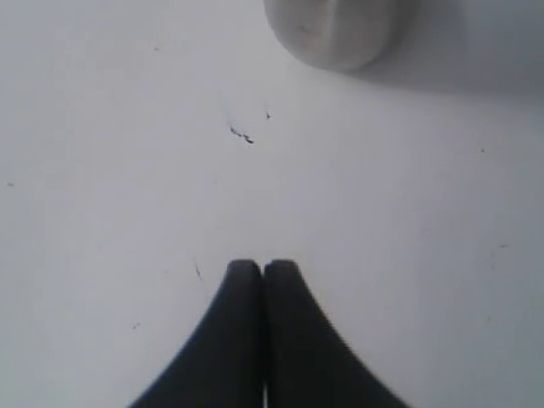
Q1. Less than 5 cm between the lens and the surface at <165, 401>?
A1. no

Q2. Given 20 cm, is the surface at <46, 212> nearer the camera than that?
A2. no

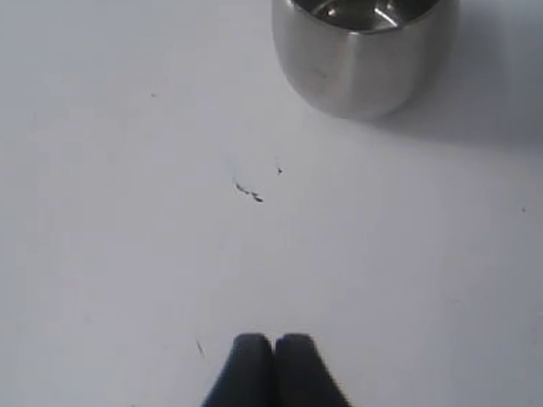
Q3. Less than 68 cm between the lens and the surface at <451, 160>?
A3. yes

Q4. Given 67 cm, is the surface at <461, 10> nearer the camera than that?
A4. yes

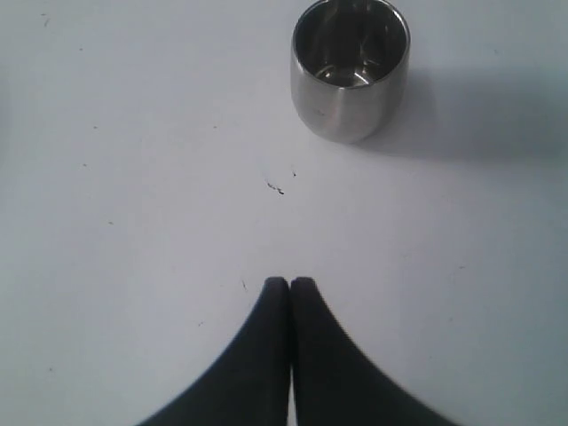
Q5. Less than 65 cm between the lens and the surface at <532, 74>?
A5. yes

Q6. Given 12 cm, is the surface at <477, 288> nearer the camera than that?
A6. no

